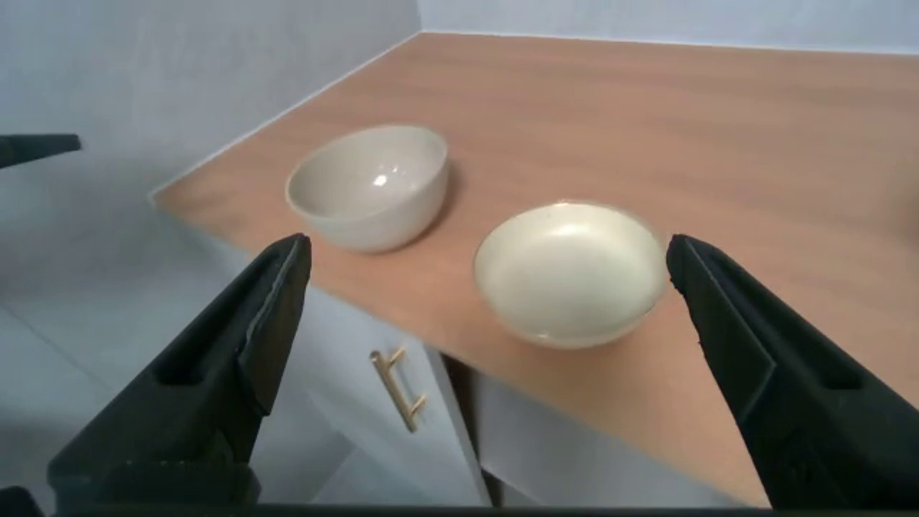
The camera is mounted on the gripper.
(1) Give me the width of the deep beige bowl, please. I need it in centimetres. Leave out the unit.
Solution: 14.4
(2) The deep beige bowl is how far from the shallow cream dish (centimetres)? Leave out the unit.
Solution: 23.3
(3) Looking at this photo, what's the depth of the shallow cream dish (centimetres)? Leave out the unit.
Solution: 37.0
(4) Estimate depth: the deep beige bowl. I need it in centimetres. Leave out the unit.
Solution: 48.9
